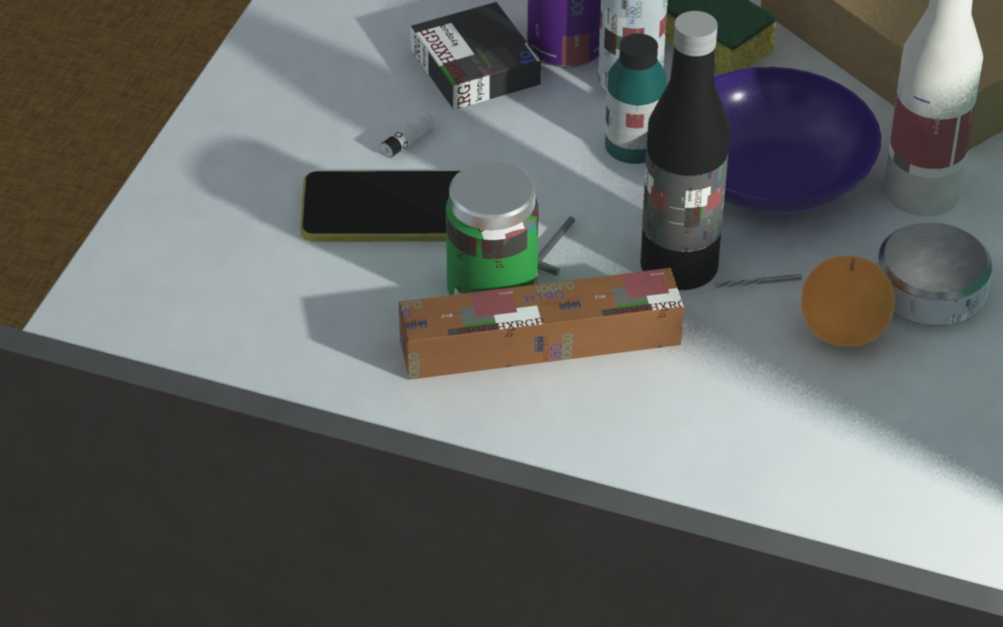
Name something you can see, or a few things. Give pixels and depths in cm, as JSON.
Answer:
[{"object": "box", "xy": [540, 323], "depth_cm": 193.0}]

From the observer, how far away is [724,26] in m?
2.187

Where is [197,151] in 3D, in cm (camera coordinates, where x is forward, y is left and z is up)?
(212.7, 24.4, 13.0)

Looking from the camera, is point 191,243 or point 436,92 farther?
point 436,92

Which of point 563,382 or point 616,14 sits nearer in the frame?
point 563,382

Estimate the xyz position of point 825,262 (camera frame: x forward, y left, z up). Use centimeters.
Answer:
(195.2, -23.8, 3.7)

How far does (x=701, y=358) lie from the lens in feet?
6.435

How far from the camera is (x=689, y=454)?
1.892 metres

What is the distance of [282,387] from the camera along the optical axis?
76.29 inches

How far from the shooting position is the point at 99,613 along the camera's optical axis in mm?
1912

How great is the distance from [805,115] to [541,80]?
0.222m

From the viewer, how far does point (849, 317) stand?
1928 mm

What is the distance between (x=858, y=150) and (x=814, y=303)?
0.682 ft

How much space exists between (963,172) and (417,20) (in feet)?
1.601

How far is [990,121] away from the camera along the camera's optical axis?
212.7 centimetres

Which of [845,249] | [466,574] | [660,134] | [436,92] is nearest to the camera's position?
[466,574]

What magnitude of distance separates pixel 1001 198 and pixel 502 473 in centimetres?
60.8

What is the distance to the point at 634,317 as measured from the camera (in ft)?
6.367
